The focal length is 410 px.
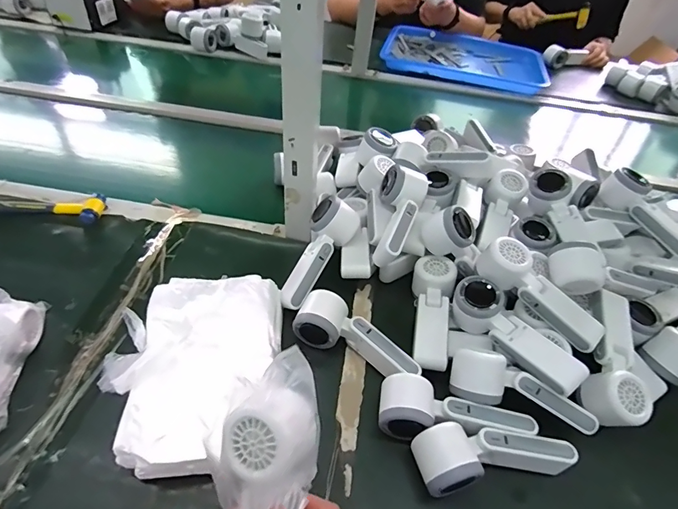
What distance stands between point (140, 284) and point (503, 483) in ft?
1.667

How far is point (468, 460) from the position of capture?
0.396m

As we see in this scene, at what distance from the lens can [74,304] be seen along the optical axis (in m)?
0.556

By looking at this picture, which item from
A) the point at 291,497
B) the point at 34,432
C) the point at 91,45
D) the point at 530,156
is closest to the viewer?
the point at 291,497

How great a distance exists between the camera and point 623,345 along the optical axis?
0.493 meters

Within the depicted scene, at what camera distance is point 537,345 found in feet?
1.550

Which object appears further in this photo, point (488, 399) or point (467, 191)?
point (467, 191)

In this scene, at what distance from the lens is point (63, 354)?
1.652 ft

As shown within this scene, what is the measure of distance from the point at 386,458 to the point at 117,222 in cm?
53.1

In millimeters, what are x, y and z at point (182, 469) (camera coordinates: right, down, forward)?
(-152, 210, 401)

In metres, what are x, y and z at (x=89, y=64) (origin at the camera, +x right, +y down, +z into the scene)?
(-0.773, -0.588, 1.276)

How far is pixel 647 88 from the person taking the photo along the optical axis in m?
1.148

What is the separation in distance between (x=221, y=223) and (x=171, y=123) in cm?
161.1

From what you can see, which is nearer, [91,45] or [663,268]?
[663,268]

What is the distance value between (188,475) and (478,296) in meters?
0.372

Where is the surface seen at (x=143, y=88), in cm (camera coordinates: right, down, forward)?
(-68.1, -57.9, 143.6)

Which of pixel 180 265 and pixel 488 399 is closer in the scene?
pixel 488 399

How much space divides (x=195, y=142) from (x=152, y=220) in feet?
5.221

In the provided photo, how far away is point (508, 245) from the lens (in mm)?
525

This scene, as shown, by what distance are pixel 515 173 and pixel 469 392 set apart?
36.8 cm

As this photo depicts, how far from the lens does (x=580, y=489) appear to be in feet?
1.412

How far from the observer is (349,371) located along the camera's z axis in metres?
0.509

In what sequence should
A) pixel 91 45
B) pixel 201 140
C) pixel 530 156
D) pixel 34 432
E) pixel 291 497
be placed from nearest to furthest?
1. pixel 291 497
2. pixel 34 432
3. pixel 530 156
4. pixel 91 45
5. pixel 201 140
